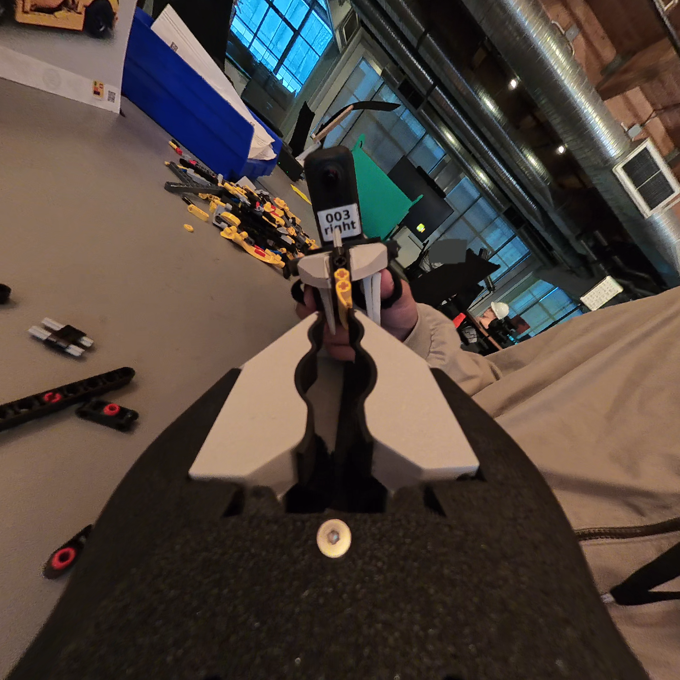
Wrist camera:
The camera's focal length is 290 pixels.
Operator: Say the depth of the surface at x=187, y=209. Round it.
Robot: approximately 34 centimetres
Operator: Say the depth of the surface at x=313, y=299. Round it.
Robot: approximately 24 centimetres
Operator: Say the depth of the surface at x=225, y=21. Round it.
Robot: approximately 123 centimetres
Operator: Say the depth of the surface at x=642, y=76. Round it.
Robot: approximately 255 centimetres
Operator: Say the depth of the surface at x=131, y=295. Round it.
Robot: approximately 20 centimetres
